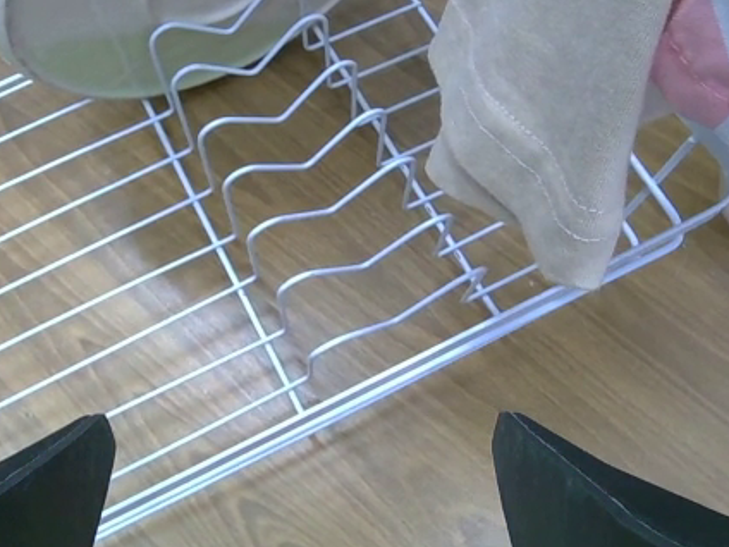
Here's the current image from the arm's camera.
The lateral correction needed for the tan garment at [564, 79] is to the right.
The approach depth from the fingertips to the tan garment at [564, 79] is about 0.05 m.
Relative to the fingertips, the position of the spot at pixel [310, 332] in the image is higher.
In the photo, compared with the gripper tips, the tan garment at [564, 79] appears higher.
